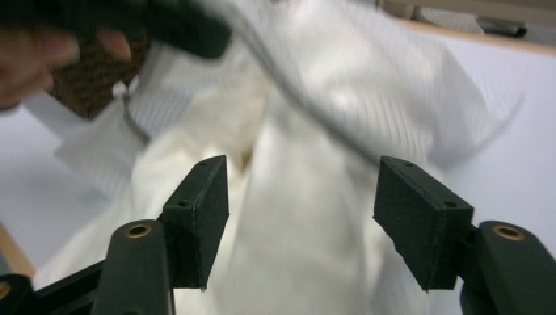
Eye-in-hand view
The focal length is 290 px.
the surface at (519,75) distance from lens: 31.1cm.
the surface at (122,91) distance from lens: 30.3cm.
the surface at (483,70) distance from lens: 32.2cm.
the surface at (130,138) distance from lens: 26.6cm.
